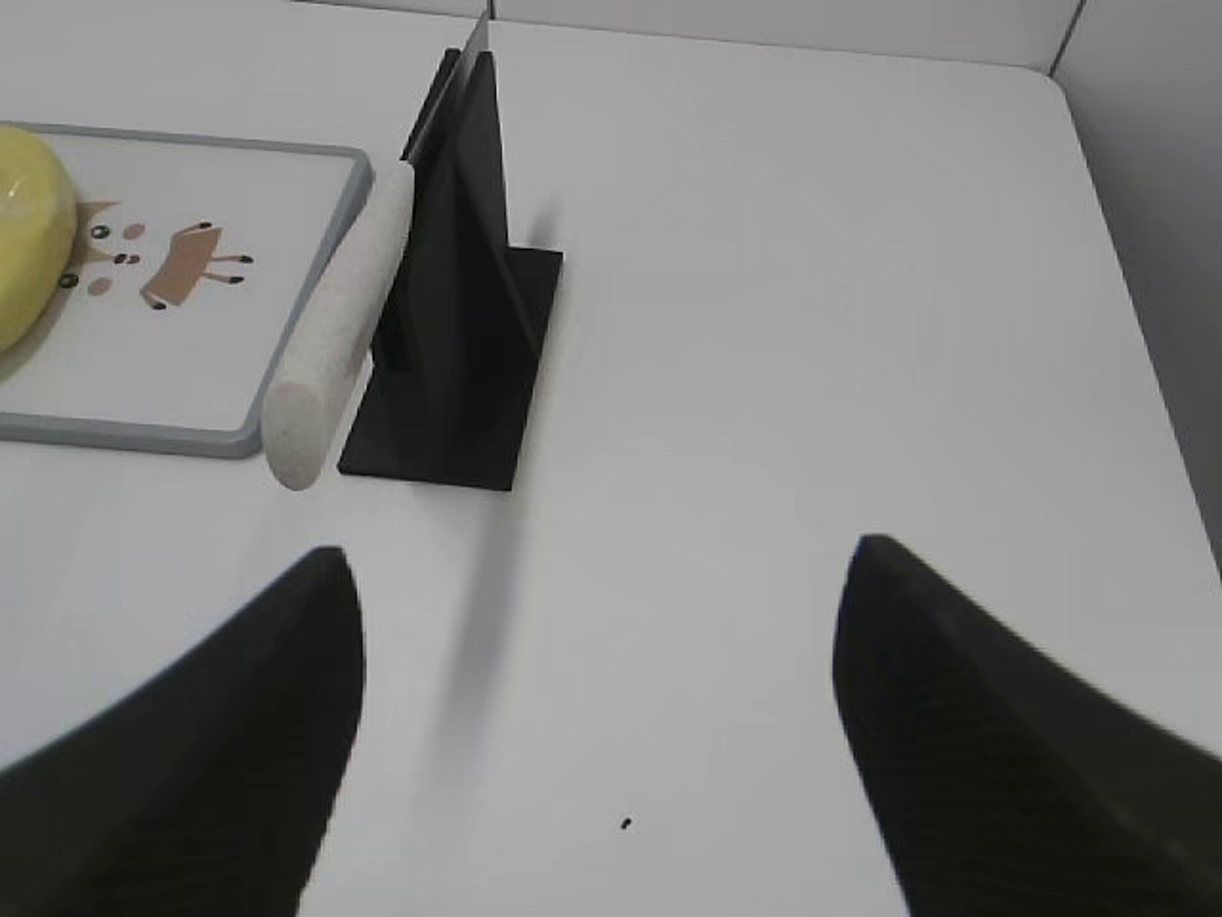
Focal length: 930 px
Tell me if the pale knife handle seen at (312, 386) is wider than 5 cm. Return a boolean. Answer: false
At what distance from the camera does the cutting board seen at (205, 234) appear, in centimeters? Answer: 50.0 cm
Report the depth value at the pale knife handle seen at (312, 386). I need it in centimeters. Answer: 25.6 cm
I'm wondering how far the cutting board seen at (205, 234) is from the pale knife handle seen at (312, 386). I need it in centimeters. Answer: 29.3 cm
